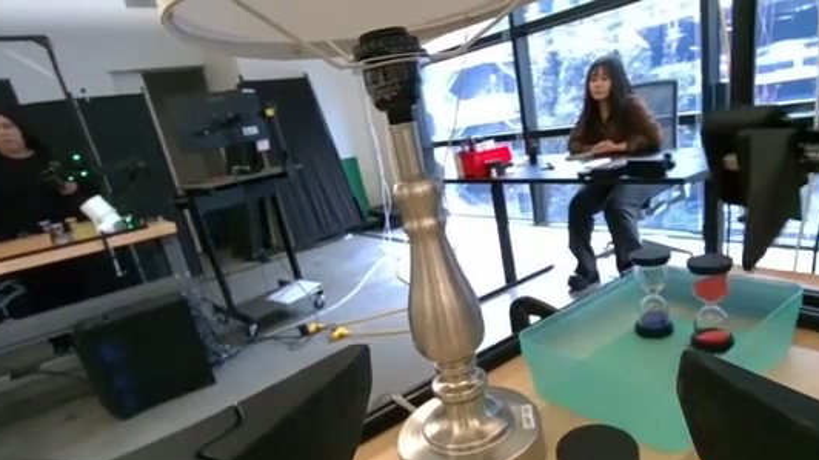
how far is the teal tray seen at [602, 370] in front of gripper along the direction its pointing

11.2 in

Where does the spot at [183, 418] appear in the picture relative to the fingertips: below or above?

Below

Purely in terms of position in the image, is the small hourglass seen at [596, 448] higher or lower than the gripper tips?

Lower

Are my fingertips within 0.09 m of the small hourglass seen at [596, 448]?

No

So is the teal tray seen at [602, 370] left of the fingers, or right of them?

Right

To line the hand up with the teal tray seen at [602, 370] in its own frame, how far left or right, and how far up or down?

3.9 in right and 6.5 in down

